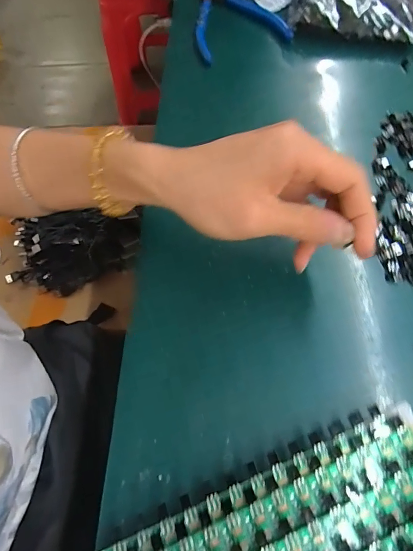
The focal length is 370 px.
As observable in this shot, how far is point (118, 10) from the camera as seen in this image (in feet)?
3.588

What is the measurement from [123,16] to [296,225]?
1216 mm

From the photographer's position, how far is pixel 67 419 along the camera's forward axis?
34.0cm

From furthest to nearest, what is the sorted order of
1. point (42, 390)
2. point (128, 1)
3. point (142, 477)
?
point (128, 1) → point (42, 390) → point (142, 477)

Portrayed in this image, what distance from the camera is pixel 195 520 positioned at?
186mm

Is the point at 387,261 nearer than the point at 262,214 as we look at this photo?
No

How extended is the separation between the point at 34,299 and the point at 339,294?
50.8cm

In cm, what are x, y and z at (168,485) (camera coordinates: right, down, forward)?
(-2.0, 11.2, 20.5)

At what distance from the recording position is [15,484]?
0.249 meters

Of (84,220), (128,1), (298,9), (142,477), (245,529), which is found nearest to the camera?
(245,529)

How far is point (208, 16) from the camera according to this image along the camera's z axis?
41.6 cm

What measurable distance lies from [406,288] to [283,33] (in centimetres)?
29.0

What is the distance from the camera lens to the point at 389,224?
0.270 m

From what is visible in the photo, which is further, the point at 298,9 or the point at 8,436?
the point at 298,9

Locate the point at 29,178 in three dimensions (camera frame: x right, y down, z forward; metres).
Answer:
(-0.121, -0.067, 0.256)

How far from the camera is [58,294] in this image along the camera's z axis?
0.622 m

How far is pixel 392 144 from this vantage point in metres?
0.308

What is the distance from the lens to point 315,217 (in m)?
0.195

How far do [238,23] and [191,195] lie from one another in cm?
32.9

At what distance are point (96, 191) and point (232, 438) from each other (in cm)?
16.9

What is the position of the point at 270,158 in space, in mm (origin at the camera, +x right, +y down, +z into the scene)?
(31, -56, 177)

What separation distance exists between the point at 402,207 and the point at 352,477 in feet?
0.620

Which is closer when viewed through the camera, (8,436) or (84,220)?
(8,436)
